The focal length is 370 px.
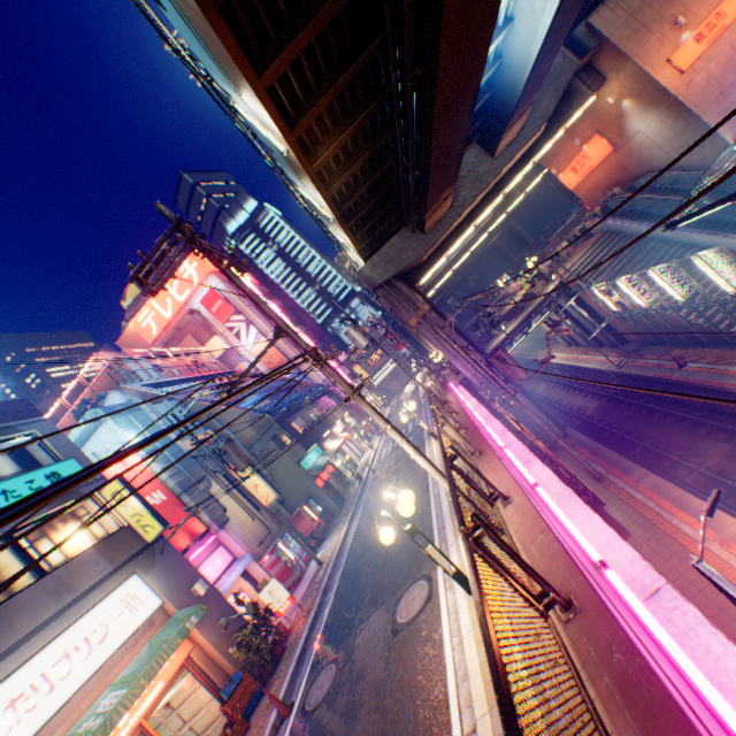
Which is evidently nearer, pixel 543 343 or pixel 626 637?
pixel 626 637

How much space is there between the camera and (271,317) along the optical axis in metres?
7.73

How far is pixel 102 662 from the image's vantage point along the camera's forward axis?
9320mm

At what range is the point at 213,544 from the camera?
17.5m

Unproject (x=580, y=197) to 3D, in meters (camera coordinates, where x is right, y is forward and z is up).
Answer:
(17.50, 30.34, 14.08)

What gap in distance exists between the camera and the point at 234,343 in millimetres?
47000

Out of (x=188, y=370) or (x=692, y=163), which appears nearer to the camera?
(x=692, y=163)

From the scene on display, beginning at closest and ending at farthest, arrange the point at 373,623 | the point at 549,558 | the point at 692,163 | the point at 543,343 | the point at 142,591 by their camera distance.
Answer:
1. the point at 549,558
2. the point at 373,623
3. the point at 142,591
4. the point at 692,163
5. the point at 543,343

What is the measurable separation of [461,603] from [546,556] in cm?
317

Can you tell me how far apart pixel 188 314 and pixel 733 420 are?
48466 mm

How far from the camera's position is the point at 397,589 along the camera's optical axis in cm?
973

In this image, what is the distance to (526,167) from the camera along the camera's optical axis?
21766mm

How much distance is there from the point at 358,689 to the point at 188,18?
510 inches

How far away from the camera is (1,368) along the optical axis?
62.2m

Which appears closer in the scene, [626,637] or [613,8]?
[626,637]

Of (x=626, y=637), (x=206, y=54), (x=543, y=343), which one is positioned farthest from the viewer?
(x=543, y=343)

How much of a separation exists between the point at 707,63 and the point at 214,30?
25271 mm

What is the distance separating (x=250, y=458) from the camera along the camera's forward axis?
17078 millimetres

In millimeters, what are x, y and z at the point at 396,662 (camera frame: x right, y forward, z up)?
(565, 7379, -5915)

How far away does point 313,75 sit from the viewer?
26.6ft

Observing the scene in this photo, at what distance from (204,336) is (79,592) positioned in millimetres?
41031

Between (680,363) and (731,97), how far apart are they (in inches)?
539

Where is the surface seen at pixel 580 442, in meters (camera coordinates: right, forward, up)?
(11.33, 19.66, -3.96)
